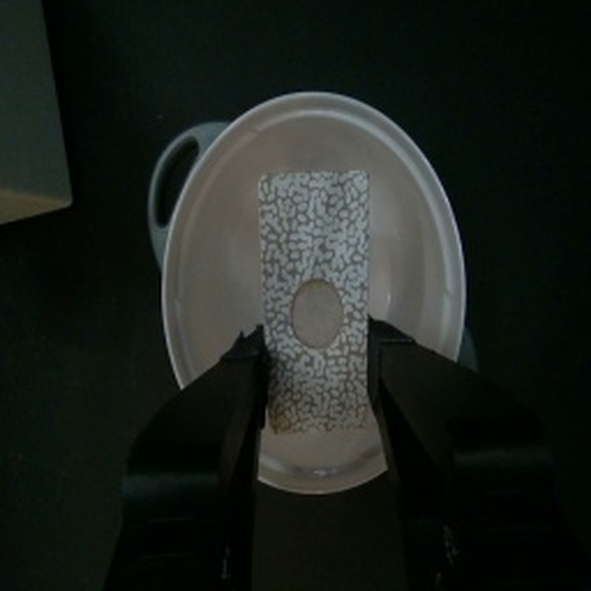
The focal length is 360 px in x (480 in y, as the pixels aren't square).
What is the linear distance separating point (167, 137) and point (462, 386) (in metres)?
0.16

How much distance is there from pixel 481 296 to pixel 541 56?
0.08 metres

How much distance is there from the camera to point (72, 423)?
0.19m

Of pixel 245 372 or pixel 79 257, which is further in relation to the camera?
pixel 79 257

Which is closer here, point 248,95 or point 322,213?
point 322,213

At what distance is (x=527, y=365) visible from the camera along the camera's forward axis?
0.553ft

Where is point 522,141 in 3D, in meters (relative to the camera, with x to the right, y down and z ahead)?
(0.103, -0.052, 0.163)

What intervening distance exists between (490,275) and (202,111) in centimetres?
14.9

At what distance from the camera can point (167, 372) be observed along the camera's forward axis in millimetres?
185

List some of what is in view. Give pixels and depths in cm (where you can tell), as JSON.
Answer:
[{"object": "pot", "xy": [232, 162]}, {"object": "rice", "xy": [312, 255], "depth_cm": 11.9}]

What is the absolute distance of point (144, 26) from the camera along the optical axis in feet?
0.58

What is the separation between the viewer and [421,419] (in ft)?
0.28

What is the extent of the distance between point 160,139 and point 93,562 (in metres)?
0.17

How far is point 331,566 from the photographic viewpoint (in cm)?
18.2

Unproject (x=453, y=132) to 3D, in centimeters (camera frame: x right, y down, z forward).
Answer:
(7.2, -5.6, 16.6)

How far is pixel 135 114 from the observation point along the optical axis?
0.589ft

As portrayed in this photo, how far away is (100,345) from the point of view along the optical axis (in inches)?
7.40

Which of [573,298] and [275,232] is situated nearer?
[275,232]
